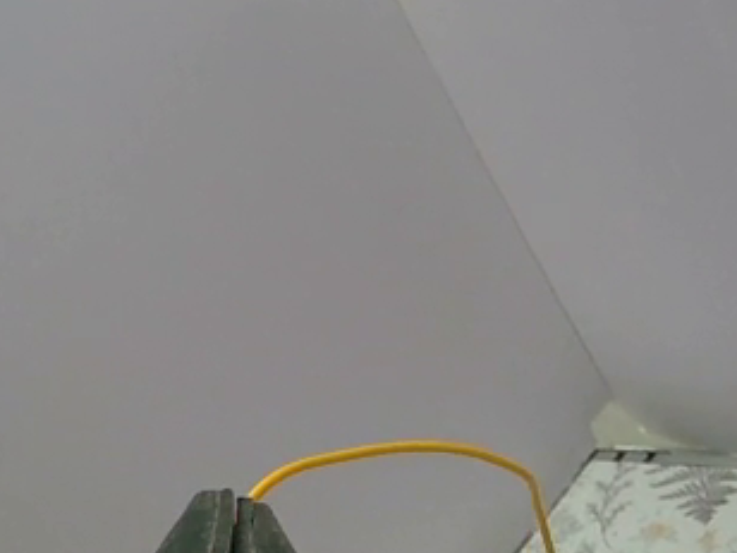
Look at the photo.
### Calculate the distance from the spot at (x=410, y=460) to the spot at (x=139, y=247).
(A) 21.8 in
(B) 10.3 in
B

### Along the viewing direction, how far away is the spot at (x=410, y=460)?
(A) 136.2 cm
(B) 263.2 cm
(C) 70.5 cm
C

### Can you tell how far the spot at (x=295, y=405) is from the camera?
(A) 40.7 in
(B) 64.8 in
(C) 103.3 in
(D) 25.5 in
D

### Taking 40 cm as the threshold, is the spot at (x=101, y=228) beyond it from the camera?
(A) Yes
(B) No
A

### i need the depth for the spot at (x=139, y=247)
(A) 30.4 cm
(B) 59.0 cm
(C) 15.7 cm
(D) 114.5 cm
B

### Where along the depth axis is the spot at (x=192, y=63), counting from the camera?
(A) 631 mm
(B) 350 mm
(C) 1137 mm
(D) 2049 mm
A

